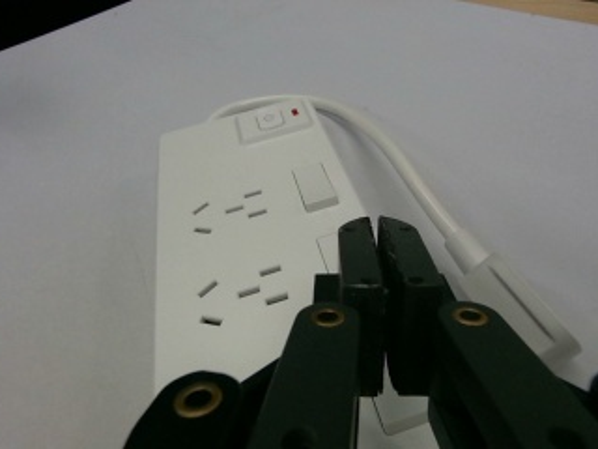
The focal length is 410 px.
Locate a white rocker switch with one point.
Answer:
[314, 186]

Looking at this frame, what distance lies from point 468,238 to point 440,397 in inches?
3.21

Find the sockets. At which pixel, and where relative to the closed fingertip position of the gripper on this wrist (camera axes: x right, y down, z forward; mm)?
(230, 212), offset (-48, -12, 62)

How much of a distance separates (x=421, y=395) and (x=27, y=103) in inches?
14.81

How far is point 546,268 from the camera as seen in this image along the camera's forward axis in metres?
0.154

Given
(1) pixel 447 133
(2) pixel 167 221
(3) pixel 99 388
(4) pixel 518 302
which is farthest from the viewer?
(1) pixel 447 133

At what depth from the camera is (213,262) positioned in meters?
0.156

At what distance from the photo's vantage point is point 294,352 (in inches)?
2.48

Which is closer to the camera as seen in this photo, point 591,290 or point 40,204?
point 591,290

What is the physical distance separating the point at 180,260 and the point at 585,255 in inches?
6.35

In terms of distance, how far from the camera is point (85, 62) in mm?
380

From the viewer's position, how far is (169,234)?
6.74 inches

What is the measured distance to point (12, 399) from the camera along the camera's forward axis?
16.1 cm

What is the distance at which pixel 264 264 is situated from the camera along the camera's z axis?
0.493 ft

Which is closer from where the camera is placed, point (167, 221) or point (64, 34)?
point (167, 221)

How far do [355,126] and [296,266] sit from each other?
109mm

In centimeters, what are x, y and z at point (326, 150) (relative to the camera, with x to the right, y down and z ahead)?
(1.3, -3.4, 18.9)

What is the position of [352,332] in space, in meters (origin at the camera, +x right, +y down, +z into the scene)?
(0.009, 0.018, 0.067)

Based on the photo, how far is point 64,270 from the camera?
0.666ft
